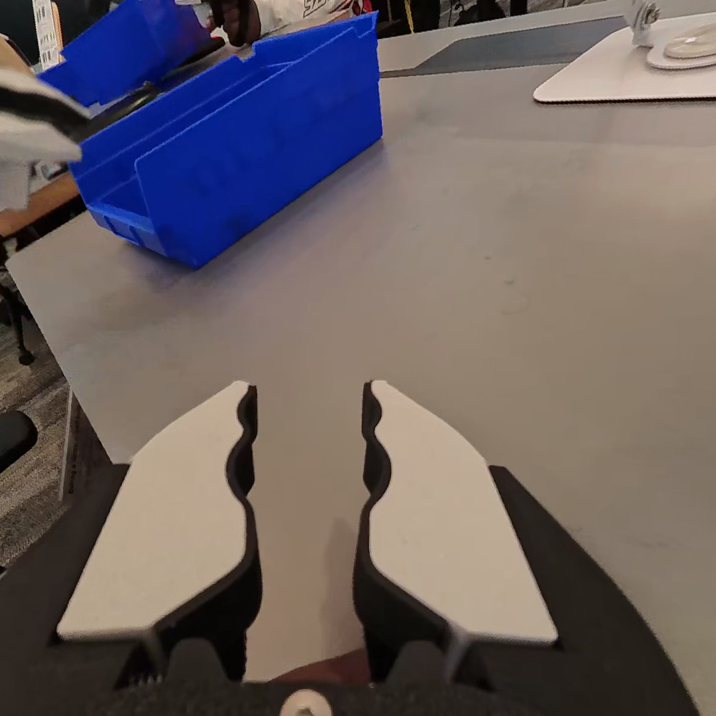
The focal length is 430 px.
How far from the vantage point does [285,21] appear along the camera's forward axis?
1122 millimetres

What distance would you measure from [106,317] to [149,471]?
37.3cm

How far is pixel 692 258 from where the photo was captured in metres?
0.26

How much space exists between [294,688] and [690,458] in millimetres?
186

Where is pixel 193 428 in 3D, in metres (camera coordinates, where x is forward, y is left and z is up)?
(0.098, 0.039, -0.017)

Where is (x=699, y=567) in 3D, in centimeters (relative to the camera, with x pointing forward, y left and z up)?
(14.8, -11.1, -7.0)

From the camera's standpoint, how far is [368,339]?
10.89 inches

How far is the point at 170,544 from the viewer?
68 millimetres

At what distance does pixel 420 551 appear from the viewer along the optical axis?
0.07m

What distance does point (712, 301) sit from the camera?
0.766ft

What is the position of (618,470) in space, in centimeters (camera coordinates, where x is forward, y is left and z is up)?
(17.9, -10.1, -4.6)

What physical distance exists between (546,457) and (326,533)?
0.10 meters

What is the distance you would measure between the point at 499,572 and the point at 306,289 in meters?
0.29

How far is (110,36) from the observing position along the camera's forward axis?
0.89 m

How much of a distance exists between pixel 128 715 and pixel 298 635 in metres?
0.13

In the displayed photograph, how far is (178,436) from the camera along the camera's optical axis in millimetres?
95

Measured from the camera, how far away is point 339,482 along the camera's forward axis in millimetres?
203
